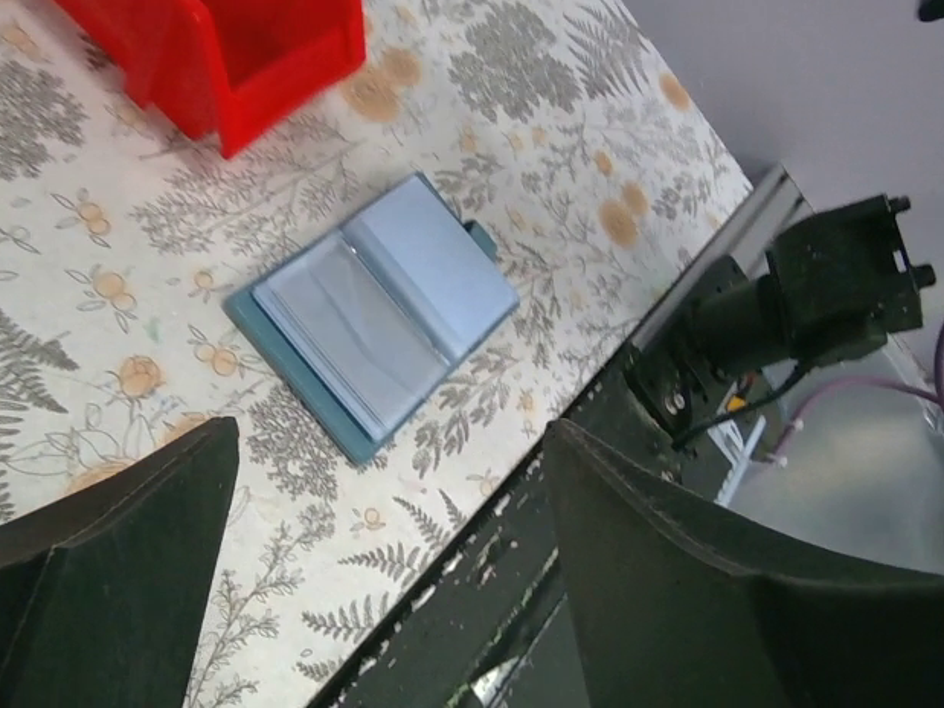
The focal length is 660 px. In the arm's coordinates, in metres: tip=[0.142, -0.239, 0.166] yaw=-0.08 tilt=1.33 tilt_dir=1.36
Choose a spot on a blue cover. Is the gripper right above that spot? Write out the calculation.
Blue cover: at (418, 269)
Spot straight below the gripper: (210, 527)
Offset right in the image ≈ 0.094 m
Offset up in the image ≈ 0.146 m
Image right, in the arm's axes = (cos(yaw), sin(yaw)) = (cos(-0.08), sin(-0.08)) = (0.997, -0.080)
Image up, in the arm's axes = (-sin(yaw), cos(yaw)) = (0.080, 0.997)
Move = offset right × image right + offset up × image up = 0.094 × (0.997, -0.080) + 0.146 × (0.080, 0.997) = (0.105, 0.138) m
Target = tip + move = (0.142, -0.239) + (0.105, 0.138) = (0.247, -0.101) m
Length of the move = √(0.105² + 0.138²) = 0.173 m
Lined up (within 0.02 m)? 0.173 ≥ 0.02, so no
